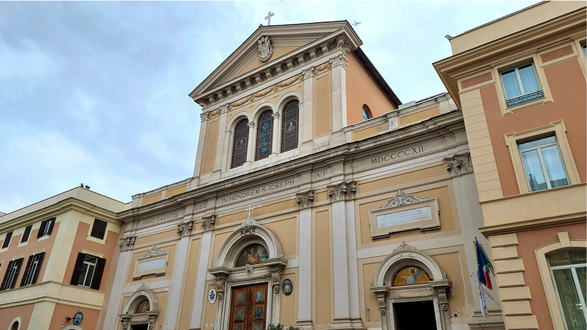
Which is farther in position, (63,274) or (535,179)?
(63,274)

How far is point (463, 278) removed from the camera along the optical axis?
11992mm

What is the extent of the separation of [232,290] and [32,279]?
1049cm

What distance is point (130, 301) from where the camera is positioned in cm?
1925

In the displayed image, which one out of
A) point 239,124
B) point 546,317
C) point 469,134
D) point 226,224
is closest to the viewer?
point 546,317

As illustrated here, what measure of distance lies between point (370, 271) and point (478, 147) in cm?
531

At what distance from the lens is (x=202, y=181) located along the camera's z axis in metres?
20.5

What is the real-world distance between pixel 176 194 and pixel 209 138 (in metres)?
3.19

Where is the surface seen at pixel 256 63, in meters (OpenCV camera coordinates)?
(-1.85, -5.12, 21.62)

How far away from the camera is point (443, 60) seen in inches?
461

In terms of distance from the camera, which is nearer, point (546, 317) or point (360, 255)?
point (546, 317)

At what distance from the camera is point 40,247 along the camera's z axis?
20.9 m

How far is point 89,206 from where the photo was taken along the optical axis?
21.2 metres

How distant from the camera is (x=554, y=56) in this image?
1045 cm

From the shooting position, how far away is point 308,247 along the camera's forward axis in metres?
15.2

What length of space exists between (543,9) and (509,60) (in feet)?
5.36

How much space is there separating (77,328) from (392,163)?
51.7ft

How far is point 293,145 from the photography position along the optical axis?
60.6ft

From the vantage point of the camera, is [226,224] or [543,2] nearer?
[543,2]

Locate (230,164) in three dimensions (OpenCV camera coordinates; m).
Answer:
(-2.95, -0.04, 20.31)

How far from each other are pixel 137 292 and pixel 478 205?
1473cm

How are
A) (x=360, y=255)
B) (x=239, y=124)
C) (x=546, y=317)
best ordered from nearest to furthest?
1. (x=546, y=317)
2. (x=360, y=255)
3. (x=239, y=124)

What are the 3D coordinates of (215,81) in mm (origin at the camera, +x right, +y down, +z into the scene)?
(-4086, -4408, 22625)
